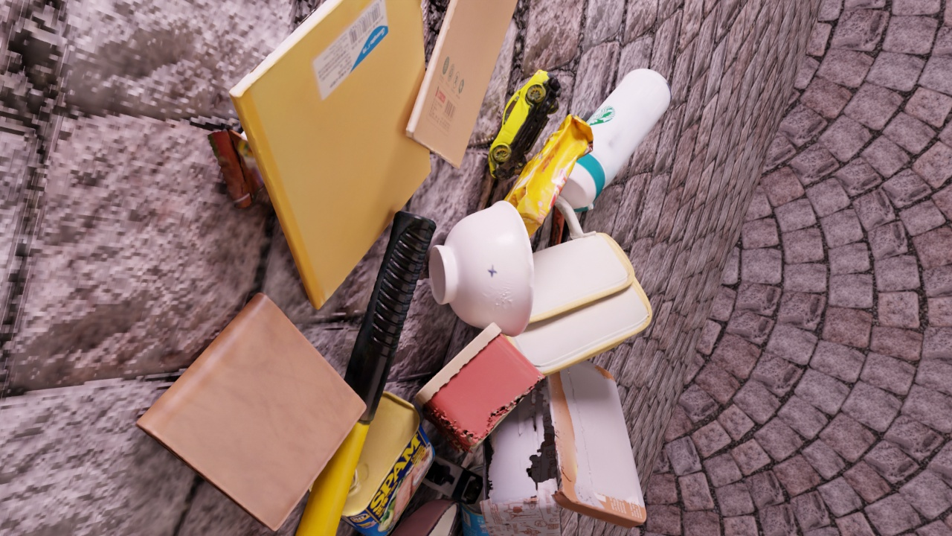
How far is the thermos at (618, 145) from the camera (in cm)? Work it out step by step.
Edges: (657, 71), (562, 198)
Real size parallel to the image plane ~ 18.1 cm
Apparent size = sqrt((657 - 562)**2 + (198 - 71)**2) = 159 px
Focal length ~ 680 px
Distance = focal length * real size / apparent size = 680 * 18.1 / 159 = 77.4 cm
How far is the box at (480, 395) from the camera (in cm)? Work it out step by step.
Edges: (517, 348), (437, 428)
Real size parallel to the image plane ~ 9.7 cm
Apparent size = sqrt((517 - 437)**2 + (428 - 348)**2) = 113 px
Distance = focal length * real size / apparent size = 680 * 9.7 / 113 = 58.4 cm
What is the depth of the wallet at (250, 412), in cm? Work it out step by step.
Edges: (310, 342), (203, 478)
Real size parallel to the image plane ~ 10.7 cm
Apparent size = sqrt((310 - 203)**2 + (478 - 342)**2) = 173 px
Distance = focal length * real size / apparent size = 680 * 10.7 / 173 = 42.1 cm
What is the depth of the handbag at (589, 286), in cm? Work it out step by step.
Edges: (560, 198), (544, 375)
Real size parallel to the image plane ~ 17.8 cm
Apparent size = sqrt((560 - 544)**2 + (375 - 198)**2) = 178 px
Distance = focal length * real size / apparent size = 680 * 17.8 / 178 = 68.0 cm
